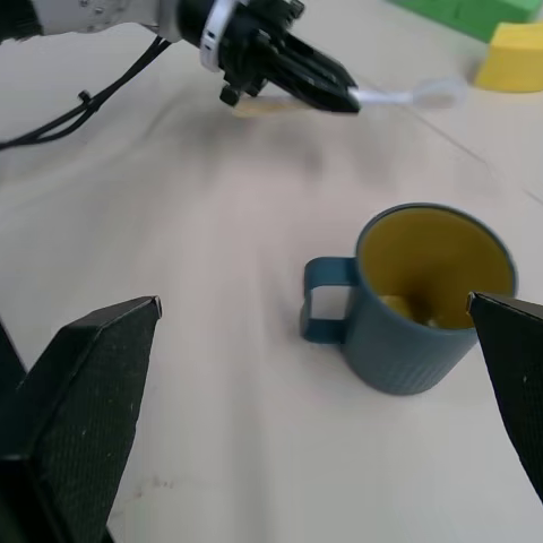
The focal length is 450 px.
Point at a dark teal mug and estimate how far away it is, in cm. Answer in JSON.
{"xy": [403, 325], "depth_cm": 20.4}
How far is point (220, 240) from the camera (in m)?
0.331
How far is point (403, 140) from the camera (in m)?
0.408
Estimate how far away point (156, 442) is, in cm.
24.8
